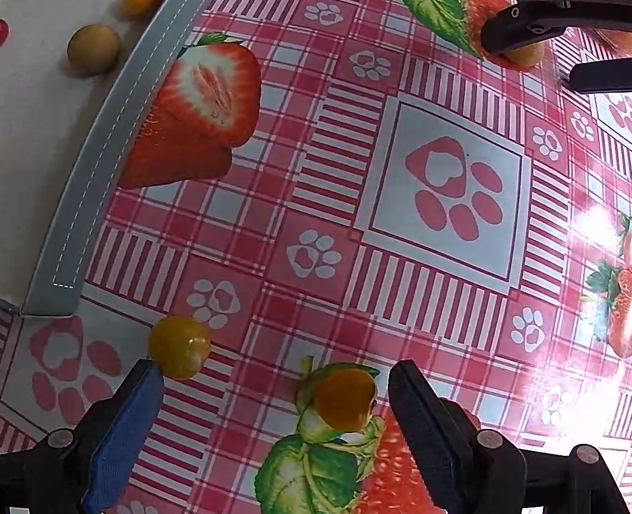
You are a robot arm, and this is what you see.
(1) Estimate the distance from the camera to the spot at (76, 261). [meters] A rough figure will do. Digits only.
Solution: 0.12
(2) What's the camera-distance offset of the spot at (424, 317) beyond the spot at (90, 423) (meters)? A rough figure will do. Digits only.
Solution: 0.07
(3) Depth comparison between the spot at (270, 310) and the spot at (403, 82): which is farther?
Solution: spot at (403, 82)
